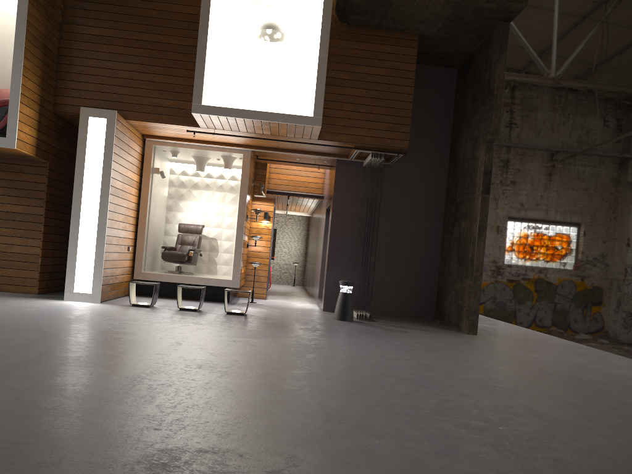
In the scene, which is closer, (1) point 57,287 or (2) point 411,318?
(1) point 57,287

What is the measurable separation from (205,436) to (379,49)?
26.8 ft

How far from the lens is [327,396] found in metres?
4.04

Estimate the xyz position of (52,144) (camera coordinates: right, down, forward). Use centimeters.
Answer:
(-443, -202, 918)

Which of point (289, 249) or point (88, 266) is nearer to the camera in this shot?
point (88, 266)

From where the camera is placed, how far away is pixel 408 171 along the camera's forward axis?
1093 cm

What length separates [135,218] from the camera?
1037cm

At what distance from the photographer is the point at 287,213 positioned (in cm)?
1850

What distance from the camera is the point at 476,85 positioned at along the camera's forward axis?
974 cm

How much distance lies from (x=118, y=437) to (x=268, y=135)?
7.31 metres

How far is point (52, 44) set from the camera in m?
8.85

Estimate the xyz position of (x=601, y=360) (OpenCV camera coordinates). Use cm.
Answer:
(385, 129, 738)

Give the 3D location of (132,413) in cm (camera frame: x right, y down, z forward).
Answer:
(-108, 88, 322)

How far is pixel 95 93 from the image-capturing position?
30.0ft

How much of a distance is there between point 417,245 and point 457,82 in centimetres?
334

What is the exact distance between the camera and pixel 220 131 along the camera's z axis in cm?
941

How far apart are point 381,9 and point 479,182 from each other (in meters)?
3.22

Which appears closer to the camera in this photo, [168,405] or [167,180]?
[168,405]

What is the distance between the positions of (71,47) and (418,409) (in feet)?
27.9

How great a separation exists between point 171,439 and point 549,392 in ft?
11.6

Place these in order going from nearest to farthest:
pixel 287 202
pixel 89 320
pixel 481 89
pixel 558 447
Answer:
pixel 558 447 < pixel 89 320 < pixel 481 89 < pixel 287 202

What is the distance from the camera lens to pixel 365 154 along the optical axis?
406 inches

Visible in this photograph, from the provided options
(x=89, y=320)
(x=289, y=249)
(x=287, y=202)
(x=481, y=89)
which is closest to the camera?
(x=89, y=320)
